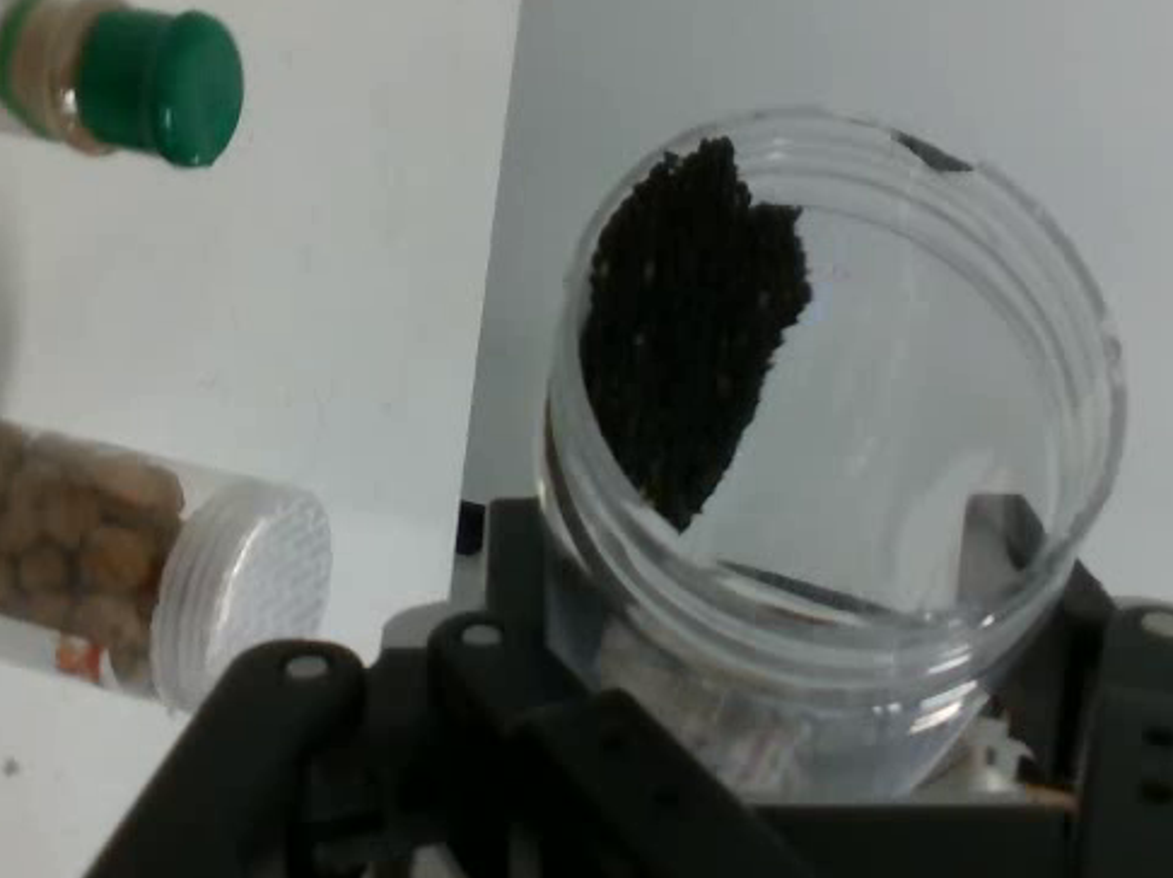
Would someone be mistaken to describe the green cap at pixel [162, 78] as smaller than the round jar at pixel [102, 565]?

No

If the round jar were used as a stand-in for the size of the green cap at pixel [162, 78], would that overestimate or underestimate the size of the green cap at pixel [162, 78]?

Overestimate

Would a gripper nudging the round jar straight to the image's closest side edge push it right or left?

Left

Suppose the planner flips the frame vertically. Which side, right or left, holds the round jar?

Left

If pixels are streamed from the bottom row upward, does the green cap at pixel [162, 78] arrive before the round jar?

No

